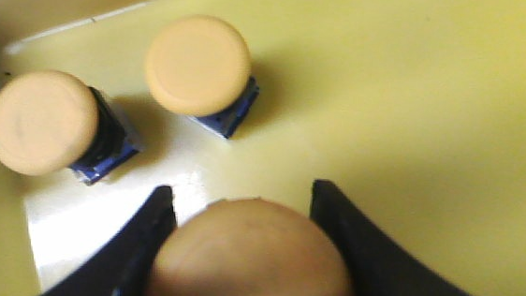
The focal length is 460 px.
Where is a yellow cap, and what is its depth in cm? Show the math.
Location: (197, 64)
Edges: (145, 66), (250, 66)
Size in the image = 250 - 145 = 105 px
True size ≈ 3.7 cm
Depth = focal length * true size / size in the image = 460 * 3.7 / 105 = 16.2 cm
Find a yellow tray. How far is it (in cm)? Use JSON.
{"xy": [382, 0], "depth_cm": 24.5}
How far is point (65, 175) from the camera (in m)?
0.231
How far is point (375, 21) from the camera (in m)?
0.243
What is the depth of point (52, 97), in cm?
16.3
